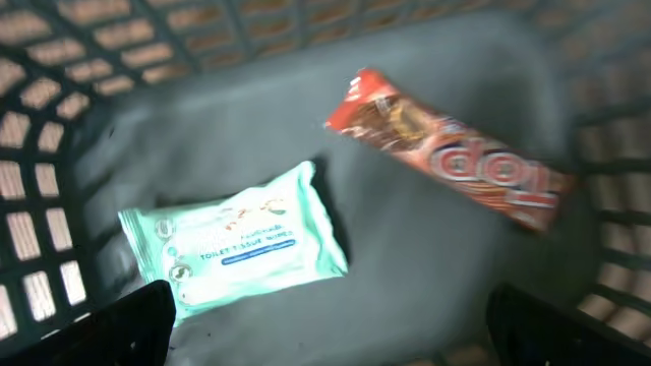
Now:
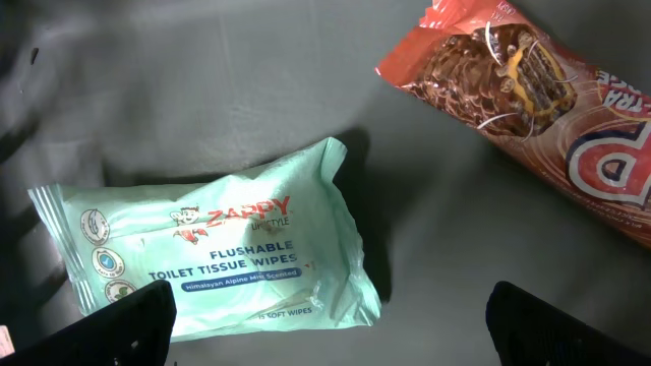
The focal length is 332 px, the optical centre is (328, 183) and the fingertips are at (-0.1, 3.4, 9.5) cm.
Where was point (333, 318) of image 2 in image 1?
[317, 271]
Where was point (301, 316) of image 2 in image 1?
[297, 272]
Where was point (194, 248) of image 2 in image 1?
[229, 234]
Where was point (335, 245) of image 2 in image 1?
[314, 223]
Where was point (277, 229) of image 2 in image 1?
[279, 215]
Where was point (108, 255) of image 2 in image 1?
[173, 247]
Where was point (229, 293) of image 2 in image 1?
[251, 262]
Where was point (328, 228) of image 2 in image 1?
[309, 212]
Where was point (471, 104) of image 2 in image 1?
[379, 136]
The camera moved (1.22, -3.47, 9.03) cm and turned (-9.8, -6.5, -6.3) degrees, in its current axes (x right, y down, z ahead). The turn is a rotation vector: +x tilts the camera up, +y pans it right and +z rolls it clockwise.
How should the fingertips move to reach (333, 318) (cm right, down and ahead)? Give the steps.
In image 1: (317, 271)
Lens distortion: small
With the camera's turn undone = (317, 271) rotated by (9.8, 6.5, 6.3) degrees = (348, 213)
Disparity in y = 213 - 318 = -105 px
Pixels from centre = 213 - 183 = 30 px
Depth = (focal length × move down - pixels from centre × move ahead) / disparity = (332 × (-3.47) - 30 × 9.03) / (-105) = (-1152.04 - 270.9) / (-105) = -1422.94 / (-105) = 13.6 cm
Right of the camera = (x - centre x) × depth / focal length = (333 - 328) × 13.6 / 332 = 0.2 cm
Down from the camera = (y - centre y) × depth / focal length = (318 - 183) × 13.6 / 332 = 5.5 cm
Offset = (right, down, depth) - fingertips = (0.2, 5.5, 13.6) - (-0.1, 3.4, 9.5) = (0.3, 2.1, 4.1) cm
Between the fingers? no
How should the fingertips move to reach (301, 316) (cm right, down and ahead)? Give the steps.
In image 1: (297, 272)
Lens distortion: small
With the camera's turn undone = (297, 272) rotated by (9.8, 6.5, 6.3) degrees = (329, 211)
Disparity in y = 211 - 316 = -105 px
Pixels from centre = 211 - 183 = 28 px
Depth = (focal length × move down - pixels from centre × move ahead) / disparity = (332 × (-3.47) - 28 × 9.03) / (-105) = (-1152.04 - 252.84) / (-105) = -1404.88 / (-105) = 13.4 cm
Right of the camera = (x - centre x) × depth / focal length = (301 - 328) × 13.4 / 332 = -1.1 cm
Down from the camera = (y - centre y) × depth / focal length = (316 - 183) × 13.4 / 332 = 5.4 cm
Offset = (right, down, depth) - fingertips = (-1.1, 5.4, 13.4) - (-0.1, 3.4, 9.5) = (-1.0, 2.0, 3.9) cm
Between the fingers? no
